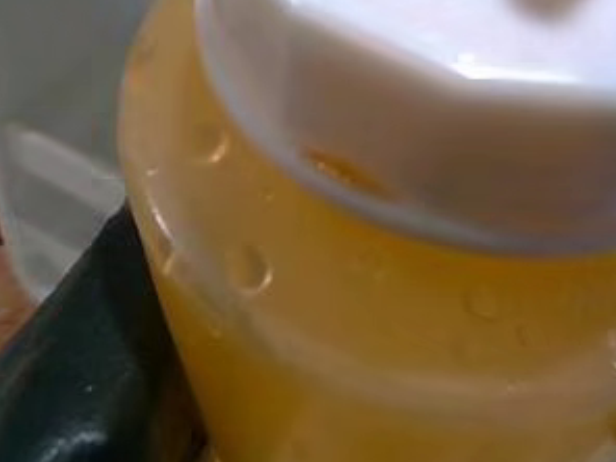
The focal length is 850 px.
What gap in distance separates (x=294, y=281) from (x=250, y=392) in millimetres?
11

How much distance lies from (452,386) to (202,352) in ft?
0.06

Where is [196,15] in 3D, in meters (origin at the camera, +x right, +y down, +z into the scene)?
(-0.008, -0.016, 0.063)

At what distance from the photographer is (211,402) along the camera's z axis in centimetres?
7.0

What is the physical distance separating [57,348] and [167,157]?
0.052 ft

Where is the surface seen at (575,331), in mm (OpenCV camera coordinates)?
(18, 7, 58)

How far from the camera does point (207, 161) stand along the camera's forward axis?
6.1 cm

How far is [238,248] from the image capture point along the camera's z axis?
59 mm

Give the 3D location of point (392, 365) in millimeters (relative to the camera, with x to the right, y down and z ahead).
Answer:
(6, 9, 56)

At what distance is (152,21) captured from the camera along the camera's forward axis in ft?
0.23

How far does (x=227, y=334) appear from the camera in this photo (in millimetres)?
59

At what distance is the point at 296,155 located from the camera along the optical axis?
0.06 m

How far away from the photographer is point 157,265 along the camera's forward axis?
6.3 centimetres

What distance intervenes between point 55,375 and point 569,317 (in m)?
0.04

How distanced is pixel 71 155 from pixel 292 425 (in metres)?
0.34

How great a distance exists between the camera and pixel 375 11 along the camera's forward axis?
0.170ft

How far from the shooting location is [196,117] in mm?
62

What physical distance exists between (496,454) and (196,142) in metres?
0.03
